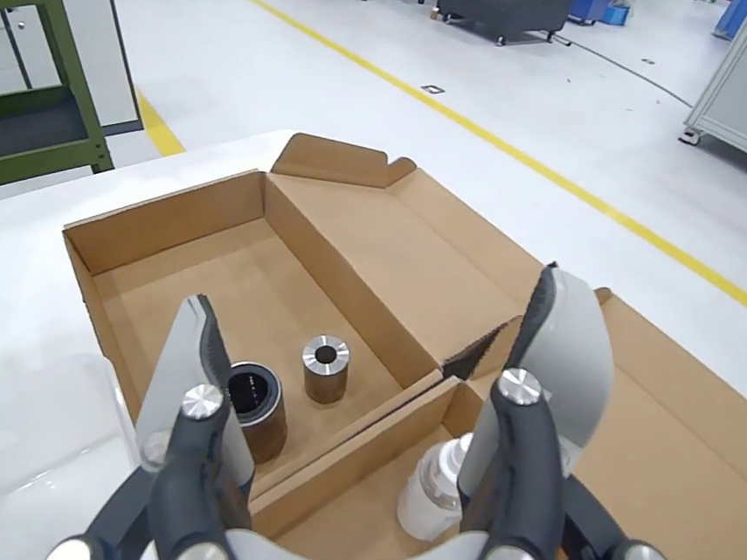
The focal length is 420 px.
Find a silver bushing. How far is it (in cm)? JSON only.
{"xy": [327, 369], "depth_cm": 33.7}
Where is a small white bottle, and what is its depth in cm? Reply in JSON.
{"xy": [433, 493], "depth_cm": 24.2}
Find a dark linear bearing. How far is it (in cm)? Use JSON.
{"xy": [258, 410], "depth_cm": 28.8}
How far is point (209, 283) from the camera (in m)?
0.449
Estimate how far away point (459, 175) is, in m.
1.783
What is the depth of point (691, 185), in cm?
201.7
